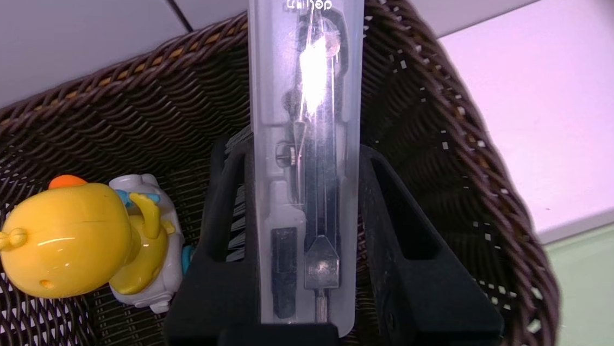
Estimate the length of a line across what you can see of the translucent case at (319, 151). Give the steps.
Real size ≈ 4.2 cm
Opposite edges: (254, 150), (358, 152)
Apparent size = √((358 − 254)² + (152 − 150)²) = 104 px
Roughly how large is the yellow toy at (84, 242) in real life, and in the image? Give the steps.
Real size ≈ 8.8 cm
Opposite edges: (3, 224), (164, 261)
Apparent size = √((164 − 3)² + (261 − 224)²) = 165 px
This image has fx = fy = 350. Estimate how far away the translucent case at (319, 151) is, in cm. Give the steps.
Depth = focal length × real size / apparent size = 350 × 4.2 / 104 = 14.1 cm
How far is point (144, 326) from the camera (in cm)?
25.1
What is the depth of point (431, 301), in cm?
8.3
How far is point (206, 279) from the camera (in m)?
0.092
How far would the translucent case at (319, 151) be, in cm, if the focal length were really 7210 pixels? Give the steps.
Depth = focal length × real size / apparent size = 7210 × 4.2 / 104 = 291.2 cm
